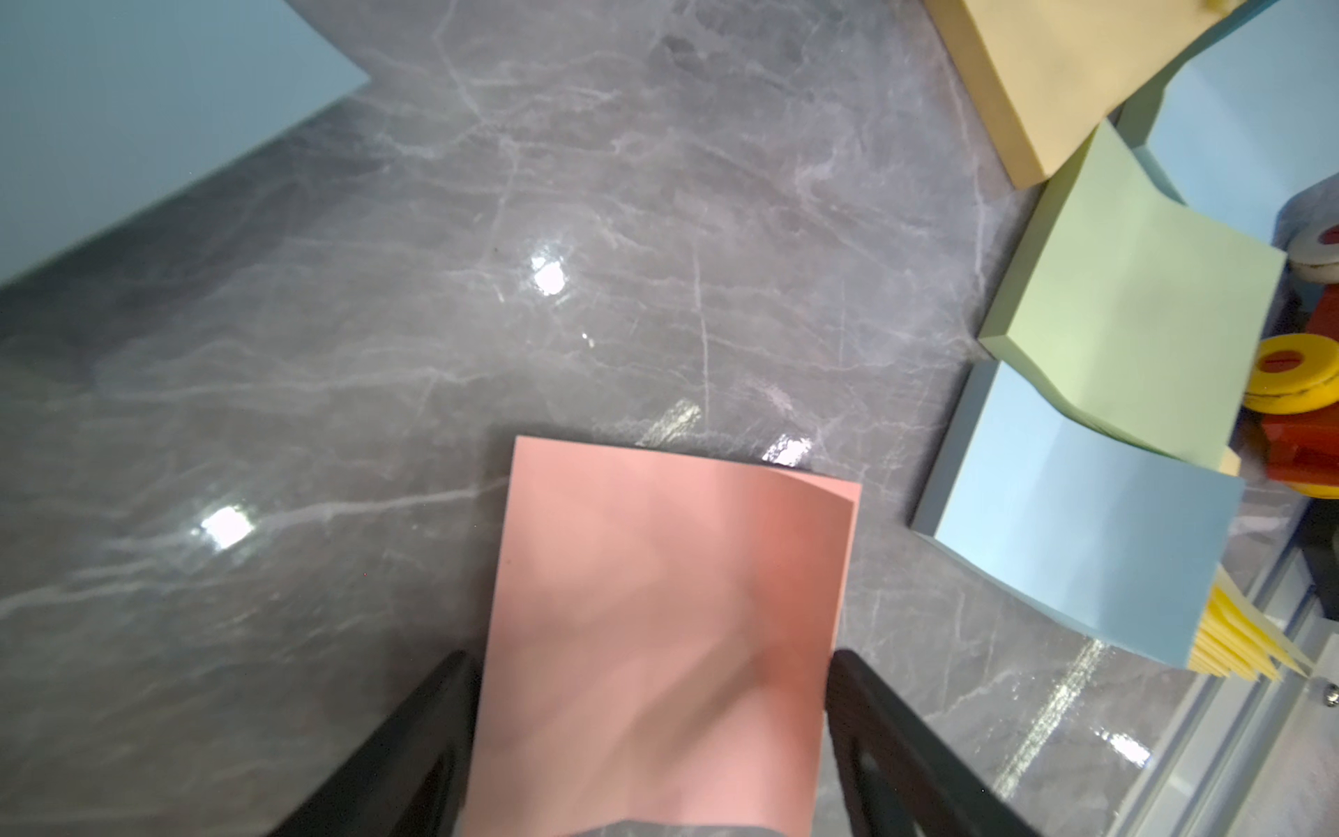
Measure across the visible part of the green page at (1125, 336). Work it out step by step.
Real size ≈ 7.8 cm
Endpoints: (1086, 424), (1185, 207)
Size in the image = √((1185 - 1086)² + (424 - 207)²) = 239 px
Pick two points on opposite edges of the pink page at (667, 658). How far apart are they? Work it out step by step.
Real size ≈ 7.0 cm
Endpoints: (489, 633), (824, 681)
Size in the image = √((824 - 489)² + (681 - 633)²) = 338 px
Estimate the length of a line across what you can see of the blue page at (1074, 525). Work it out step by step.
Real size ≈ 5.3 cm
Endpoints: (1035, 606), (1116, 441)
Size in the image = √((1116 - 1035)² + (606 - 441)²) = 184 px
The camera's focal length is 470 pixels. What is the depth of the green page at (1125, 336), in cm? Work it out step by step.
Distance from the camera = focal length · real size / size in the image = 470 · 7.8 / 239 = 15.3 cm
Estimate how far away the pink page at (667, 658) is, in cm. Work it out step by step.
Distance from the camera = focal length · real size / size in the image = 470 · 7.0 / 338 = 9.7 cm
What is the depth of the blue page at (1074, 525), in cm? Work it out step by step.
Distance from the camera = focal length · real size / size in the image = 470 · 5.3 / 184 = 13.5 cm
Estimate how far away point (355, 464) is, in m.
0.090
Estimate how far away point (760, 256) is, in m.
0.117
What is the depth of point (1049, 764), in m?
0.158
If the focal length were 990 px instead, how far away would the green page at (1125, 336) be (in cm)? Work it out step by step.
Distance from the camera = focal length · real size / size in the image = 990 · 7.8 / 239 = 32.3 cm
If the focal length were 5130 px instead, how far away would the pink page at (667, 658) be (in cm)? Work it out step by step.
Distance from the camera = focal length · real size / size in the image = 5130 · 7.0 / 338 = 106.2 cm
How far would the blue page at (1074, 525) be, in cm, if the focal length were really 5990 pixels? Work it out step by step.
Distance from the camera = focal length · real size / size in the image = 5990 · 5.3 / 184 = 172.5 cm
